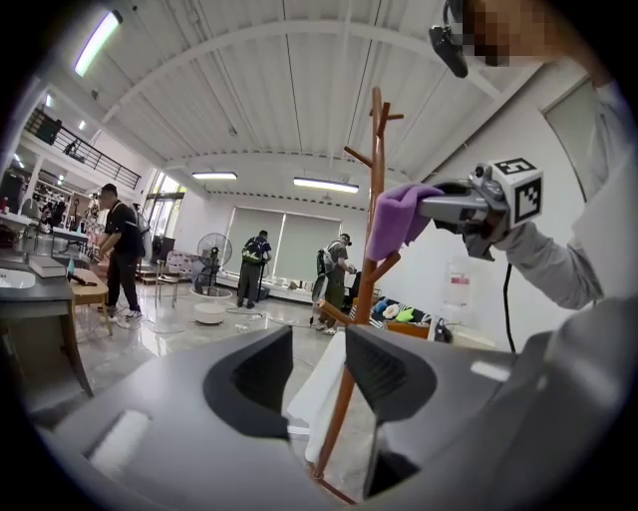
From the cloth at [398, 219] to the spot at [352, 205] it is 4.11 m.
From the pole at [377, 170] to the spot at [251, 216] it is 4.62 m.
From the spot at [240, 234] to the spot at [354, 254] it is 3.42 m.
From the spot at [336, 215] to the spot at [297, 128] it is 2.70 m.
The pole at [377, 170] has a depth from the camera of 0.33 m.
As for the spot at [240, 234] and the cloth at [398, 219], the farther away is the spot at [240, 234].
Comparing the spot at [354, 254] with the spot at [388, 173], the nearer to the camera is the spot at [388, 173].
